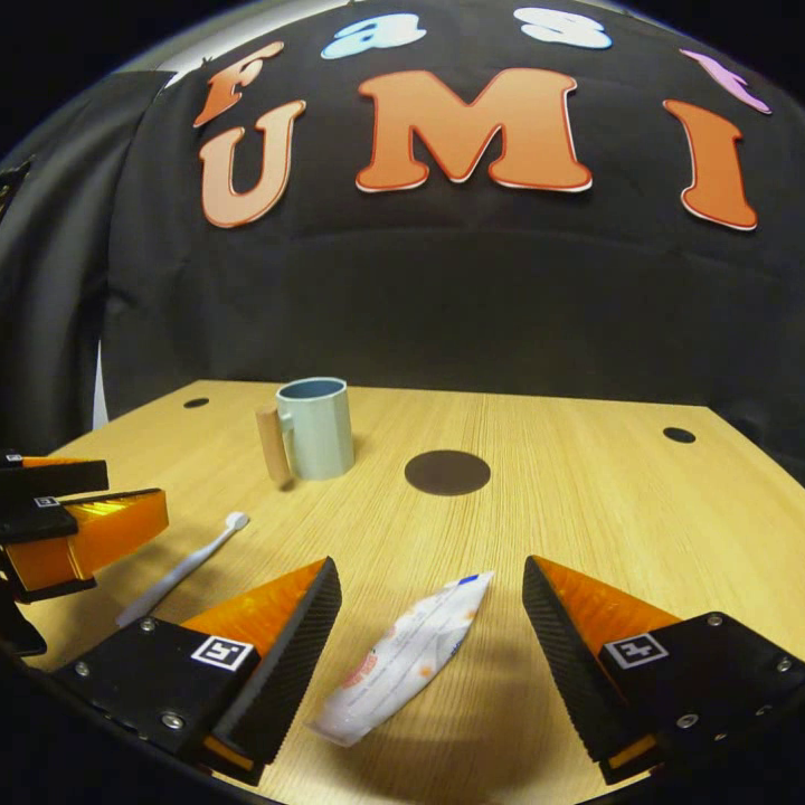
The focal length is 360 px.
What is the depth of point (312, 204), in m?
0.446
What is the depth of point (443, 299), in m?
0.487
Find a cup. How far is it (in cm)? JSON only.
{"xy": [306, 420], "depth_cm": 29.1}
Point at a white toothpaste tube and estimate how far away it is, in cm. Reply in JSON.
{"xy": [406, 657], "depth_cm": 13.7}
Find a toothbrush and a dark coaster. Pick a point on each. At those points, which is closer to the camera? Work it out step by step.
Toothbrush: pixel (242, 518), depth ≈ 24.9 cm
Dark coaster: pixel (441, 471), depth ≈ 33.1 cm
Comparison: 24.9 < 33.1
Closer to the camera: toothbrush
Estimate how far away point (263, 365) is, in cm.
62.8
